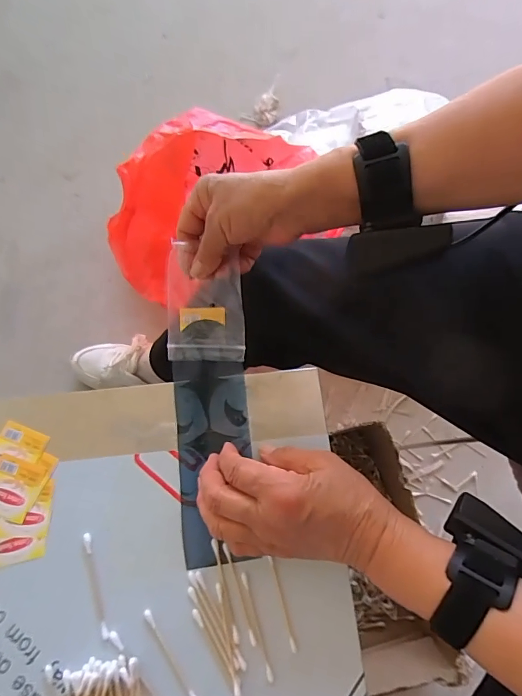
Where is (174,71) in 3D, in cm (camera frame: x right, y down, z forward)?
(-23.3, -75.0, 112.0)

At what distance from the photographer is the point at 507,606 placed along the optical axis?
23.5 centimetres

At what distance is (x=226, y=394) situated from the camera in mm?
355

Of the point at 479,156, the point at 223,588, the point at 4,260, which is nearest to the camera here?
the point at 479,156

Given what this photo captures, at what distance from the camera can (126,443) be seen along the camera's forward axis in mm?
343

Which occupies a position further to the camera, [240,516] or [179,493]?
[179,493]

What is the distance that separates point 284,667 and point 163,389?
226 mm

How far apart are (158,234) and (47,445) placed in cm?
55.8

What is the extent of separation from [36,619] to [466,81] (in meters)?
1.508

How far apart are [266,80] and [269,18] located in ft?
0.433

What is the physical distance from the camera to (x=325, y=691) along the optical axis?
294 mm

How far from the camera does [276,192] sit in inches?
11.33

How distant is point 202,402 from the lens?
0.353 metres

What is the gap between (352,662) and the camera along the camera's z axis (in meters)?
0.301

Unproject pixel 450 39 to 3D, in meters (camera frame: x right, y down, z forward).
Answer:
(0.530, -0.860, 1.153)

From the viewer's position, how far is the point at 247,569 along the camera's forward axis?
0.316 m

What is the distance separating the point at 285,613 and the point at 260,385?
0.173 m

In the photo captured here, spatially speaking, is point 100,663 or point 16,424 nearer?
point 100,663

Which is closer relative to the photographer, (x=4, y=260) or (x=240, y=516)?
(x=240, y=516)

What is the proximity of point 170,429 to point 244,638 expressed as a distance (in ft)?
0.536

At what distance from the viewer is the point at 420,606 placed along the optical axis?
26.2 cm

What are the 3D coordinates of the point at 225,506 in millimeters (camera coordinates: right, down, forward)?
(-24, 110, 288)

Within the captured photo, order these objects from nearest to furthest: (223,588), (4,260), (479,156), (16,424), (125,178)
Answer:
(479,156) → (223,588) → (16,424) → (125,178) → (4,260)
